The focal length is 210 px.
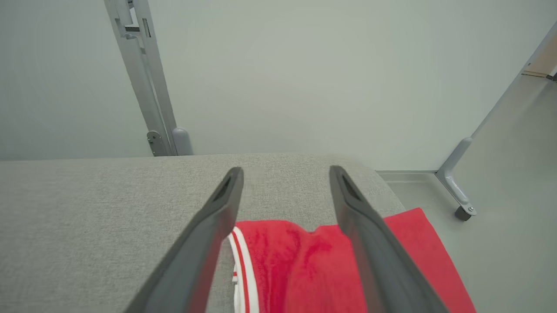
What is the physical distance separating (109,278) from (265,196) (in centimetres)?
17.9

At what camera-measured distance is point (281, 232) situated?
0.219 m

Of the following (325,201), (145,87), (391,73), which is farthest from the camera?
(391,73)

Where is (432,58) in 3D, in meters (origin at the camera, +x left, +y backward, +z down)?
(-0.426, -0.582, -0.271)

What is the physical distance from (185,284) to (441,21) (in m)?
0.736

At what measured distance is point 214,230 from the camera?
7.6 centimetres

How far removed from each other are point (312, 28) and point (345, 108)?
9.69 inches

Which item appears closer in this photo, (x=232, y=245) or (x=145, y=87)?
(x=232, y=245)

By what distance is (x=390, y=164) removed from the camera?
84.5 centimetres

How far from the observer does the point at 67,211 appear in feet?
0.772

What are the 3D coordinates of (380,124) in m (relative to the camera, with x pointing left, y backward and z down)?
(-0.335, -0.704, -0.104)

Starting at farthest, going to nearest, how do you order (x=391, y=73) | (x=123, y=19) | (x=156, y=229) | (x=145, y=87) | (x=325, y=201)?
(x=391, y=73), (x=145, y=87), (x=123, y=19), (x=325, y=201), (x=156, y=229)

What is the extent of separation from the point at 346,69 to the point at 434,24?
24.0 centimetres

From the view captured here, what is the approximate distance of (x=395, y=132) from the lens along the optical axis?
2.425 ft

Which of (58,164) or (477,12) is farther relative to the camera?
(477,12)

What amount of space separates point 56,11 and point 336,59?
598 mm

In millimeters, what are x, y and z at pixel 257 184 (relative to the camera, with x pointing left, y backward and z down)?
(30, -304, 42)

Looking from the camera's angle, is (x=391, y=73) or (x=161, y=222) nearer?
(x=161, y=222)

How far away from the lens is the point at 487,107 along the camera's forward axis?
0.733 metres

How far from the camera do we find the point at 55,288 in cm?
17.5

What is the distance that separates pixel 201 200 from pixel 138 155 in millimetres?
473

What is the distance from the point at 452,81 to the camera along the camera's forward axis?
64.2 cm

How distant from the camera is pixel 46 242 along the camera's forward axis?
0.667 ft
